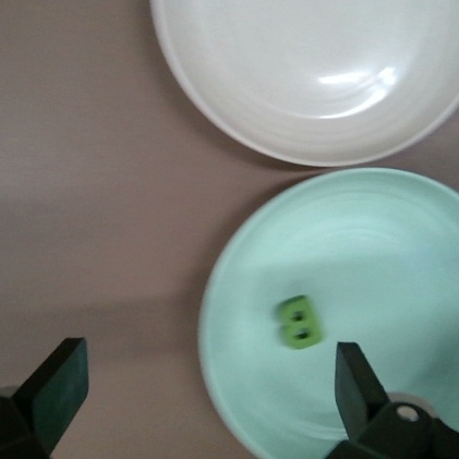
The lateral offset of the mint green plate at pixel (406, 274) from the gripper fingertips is 11.7 centimetres to the right.
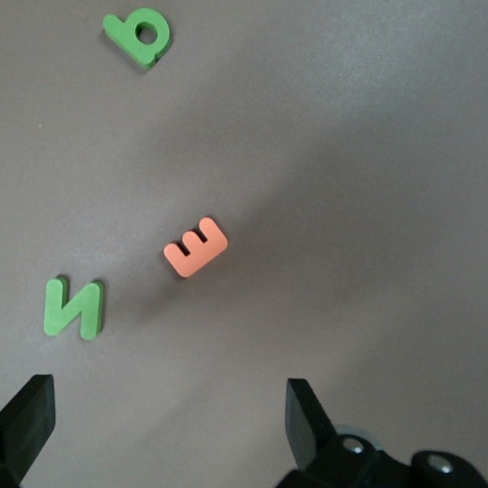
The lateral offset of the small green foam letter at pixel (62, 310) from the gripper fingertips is 6.2 centimetres to the left.
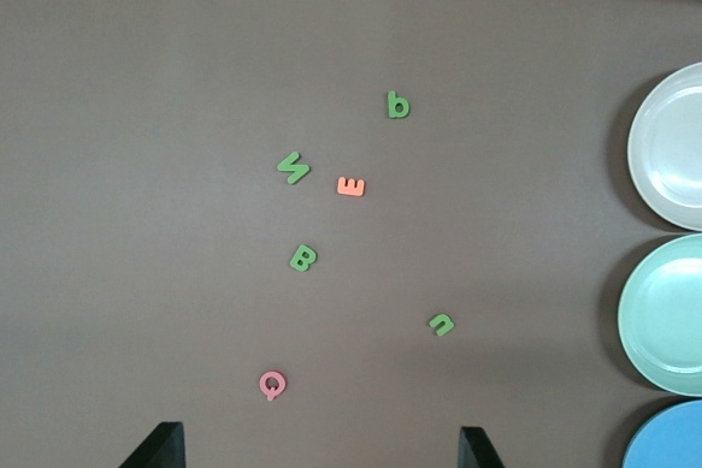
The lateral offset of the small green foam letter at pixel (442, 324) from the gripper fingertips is 12.4 centimetres to the right.
